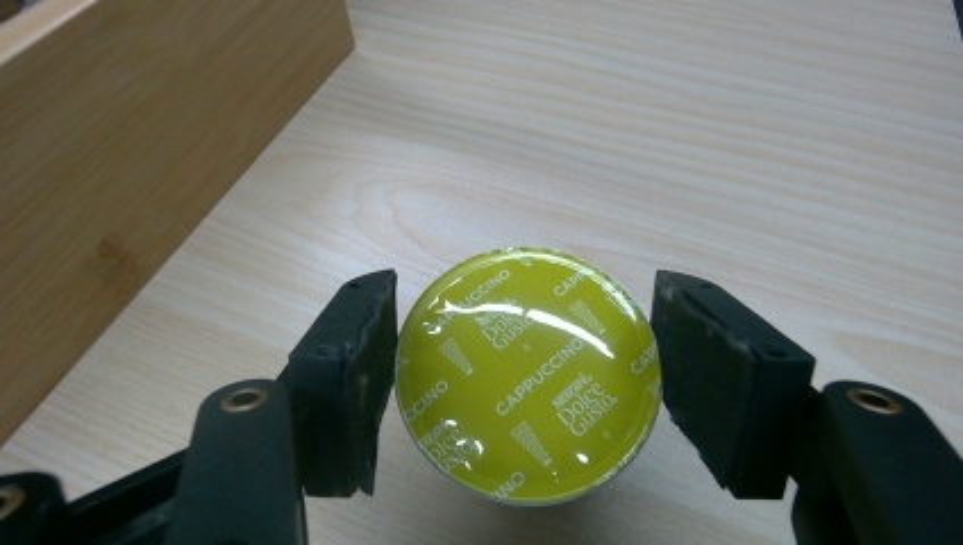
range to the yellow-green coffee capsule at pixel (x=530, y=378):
8.4 cm.
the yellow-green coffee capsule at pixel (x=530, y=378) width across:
4.5 cm.
